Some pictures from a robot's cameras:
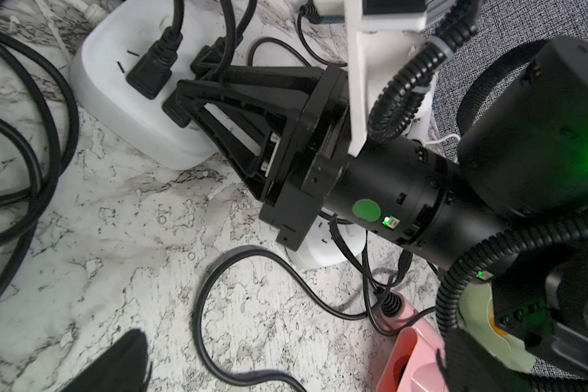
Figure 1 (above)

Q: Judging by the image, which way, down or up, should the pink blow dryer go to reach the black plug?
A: Up
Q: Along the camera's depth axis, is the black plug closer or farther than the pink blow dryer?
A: Closer
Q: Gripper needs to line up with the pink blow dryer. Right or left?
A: Right
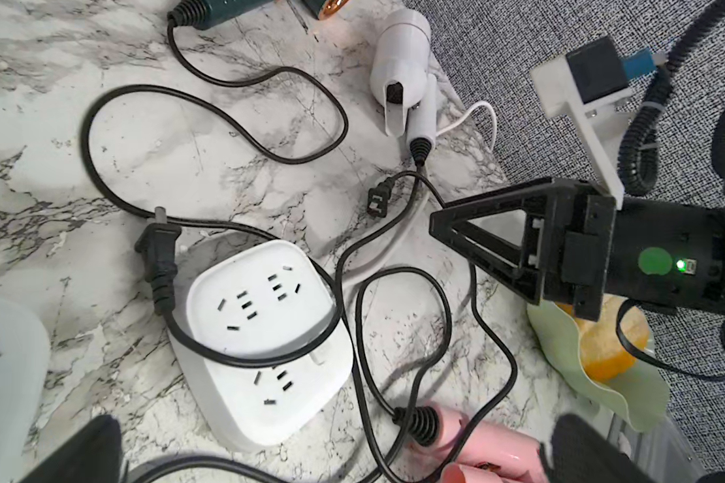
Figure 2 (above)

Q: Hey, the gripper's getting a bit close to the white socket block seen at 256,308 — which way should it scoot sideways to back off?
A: Right
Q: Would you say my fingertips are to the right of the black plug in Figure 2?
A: Yes
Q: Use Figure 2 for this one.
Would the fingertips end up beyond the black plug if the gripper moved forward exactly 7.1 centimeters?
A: No
